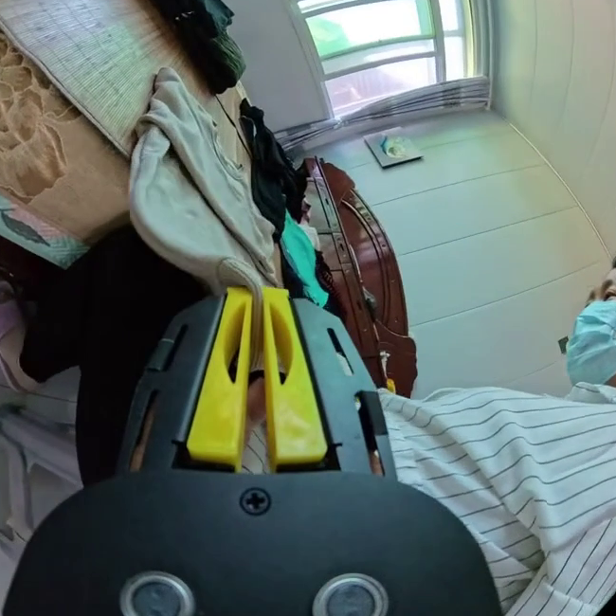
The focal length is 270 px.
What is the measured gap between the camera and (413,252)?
4.689 m

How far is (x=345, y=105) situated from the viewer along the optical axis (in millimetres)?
5507

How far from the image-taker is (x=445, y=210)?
15.908ft

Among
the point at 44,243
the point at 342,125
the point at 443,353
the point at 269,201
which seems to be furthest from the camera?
the point at 342,125

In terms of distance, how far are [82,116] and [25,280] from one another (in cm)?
115.4

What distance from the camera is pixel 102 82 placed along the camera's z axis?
1.514 feet

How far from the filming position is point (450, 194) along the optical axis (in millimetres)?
4958

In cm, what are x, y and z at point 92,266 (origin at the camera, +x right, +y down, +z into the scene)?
(-71.6, -13.6, 69.4)

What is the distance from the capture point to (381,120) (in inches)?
228.55

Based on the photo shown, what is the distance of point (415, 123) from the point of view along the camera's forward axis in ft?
19.430

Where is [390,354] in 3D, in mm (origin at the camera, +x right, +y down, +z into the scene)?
(1263, 699, 3965)

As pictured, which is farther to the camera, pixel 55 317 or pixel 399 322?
pixel 399 322

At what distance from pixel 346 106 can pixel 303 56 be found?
1.877 metres

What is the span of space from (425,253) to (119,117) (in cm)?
491.8

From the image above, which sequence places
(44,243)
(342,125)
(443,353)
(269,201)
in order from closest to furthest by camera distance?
(44,243) → (269,201) → (443,353) → (342,125)

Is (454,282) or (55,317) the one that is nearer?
(55,317)

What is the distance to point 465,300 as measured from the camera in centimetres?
415.9

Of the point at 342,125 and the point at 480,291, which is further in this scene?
the point at 342,125

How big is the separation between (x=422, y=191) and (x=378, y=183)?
0.964 m

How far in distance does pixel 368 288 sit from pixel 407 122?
5072 millimetres

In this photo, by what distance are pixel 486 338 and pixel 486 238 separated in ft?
6.297

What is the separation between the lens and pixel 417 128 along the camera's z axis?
19.200 feet

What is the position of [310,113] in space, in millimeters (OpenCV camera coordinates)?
(243, -4476, 5250)
